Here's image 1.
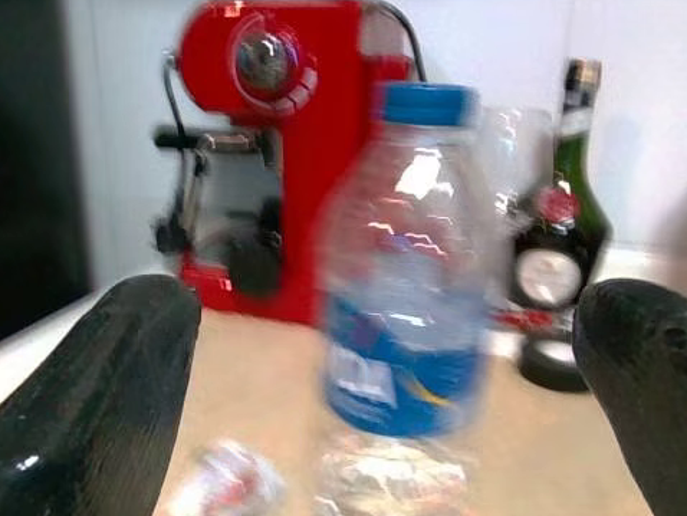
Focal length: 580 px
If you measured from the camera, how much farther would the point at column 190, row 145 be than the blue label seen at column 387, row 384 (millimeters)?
427 mm

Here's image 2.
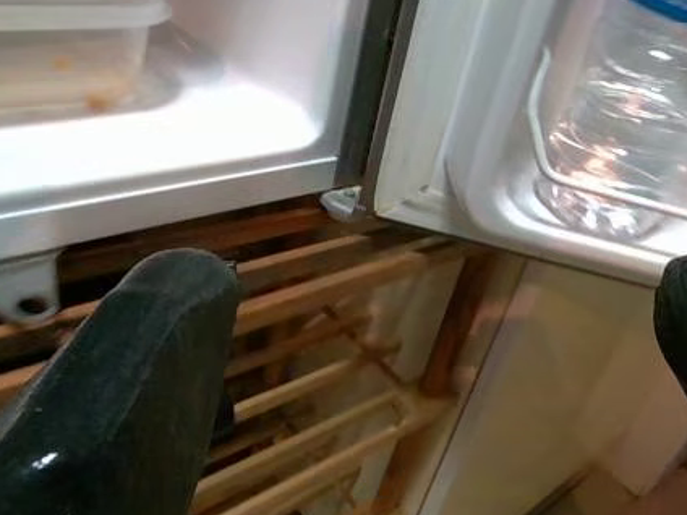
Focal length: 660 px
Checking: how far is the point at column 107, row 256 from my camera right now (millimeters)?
332 mm

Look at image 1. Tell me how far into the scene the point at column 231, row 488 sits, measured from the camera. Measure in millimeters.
277 mm

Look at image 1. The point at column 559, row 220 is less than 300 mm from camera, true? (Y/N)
N

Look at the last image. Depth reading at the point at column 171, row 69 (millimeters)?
405 mm

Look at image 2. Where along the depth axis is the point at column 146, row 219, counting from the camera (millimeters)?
337 mm

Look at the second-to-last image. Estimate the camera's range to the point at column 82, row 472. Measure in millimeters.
59 mm

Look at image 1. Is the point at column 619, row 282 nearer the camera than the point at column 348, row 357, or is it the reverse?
the point at column 619, row 282

